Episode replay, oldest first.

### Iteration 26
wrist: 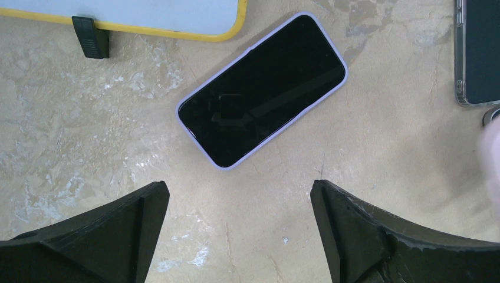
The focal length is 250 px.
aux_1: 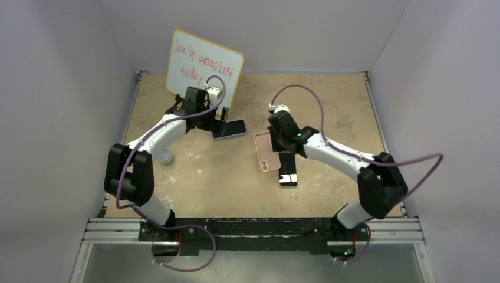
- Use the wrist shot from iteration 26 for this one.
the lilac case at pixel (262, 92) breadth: 7.4 cm

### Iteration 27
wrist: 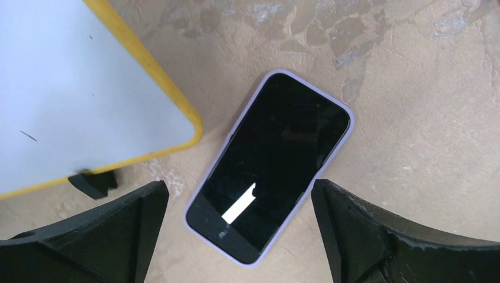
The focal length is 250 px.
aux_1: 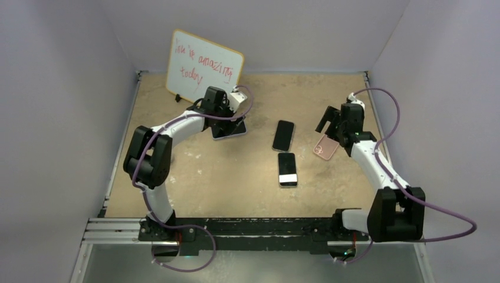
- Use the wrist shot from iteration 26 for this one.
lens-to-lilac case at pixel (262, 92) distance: 22.3 cm
